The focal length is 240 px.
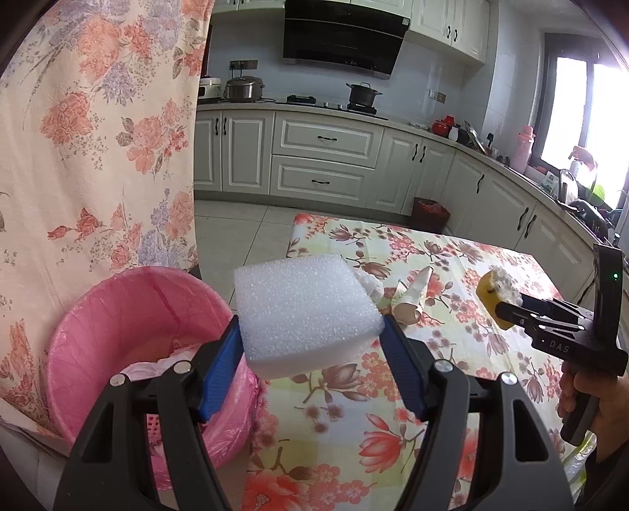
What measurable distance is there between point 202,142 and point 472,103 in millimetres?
2216

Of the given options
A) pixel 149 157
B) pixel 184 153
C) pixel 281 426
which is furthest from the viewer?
pixel 184 153

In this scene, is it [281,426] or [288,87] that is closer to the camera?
[281,426]

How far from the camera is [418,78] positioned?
1.54 m

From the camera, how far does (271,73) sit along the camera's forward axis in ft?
5.24

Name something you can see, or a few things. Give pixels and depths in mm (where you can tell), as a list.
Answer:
- pink-lined bin (129, 338): 266 mm
- paper cup (413, 295): 311 mm
- white foam block (303, 311): 119 mm
- floral curtain (90, 138)

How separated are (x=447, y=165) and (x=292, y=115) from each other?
3.860 ft

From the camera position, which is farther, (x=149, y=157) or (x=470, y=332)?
(x=149, y=157)

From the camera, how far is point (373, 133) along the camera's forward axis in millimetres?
1449

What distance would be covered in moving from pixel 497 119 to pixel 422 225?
1177mm

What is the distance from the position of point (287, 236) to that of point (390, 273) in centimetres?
119.0

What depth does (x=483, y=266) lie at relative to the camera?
1.584 feet

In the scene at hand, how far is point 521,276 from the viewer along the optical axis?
0.48m

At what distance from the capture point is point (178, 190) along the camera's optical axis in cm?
50.1

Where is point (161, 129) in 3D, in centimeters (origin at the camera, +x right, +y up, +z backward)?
(-30.4, 26.1, -36.7)

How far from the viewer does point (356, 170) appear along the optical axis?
1620 mm

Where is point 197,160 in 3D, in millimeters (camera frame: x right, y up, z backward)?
(-879, 747, -1586)

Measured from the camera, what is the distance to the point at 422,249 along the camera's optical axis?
495 mm
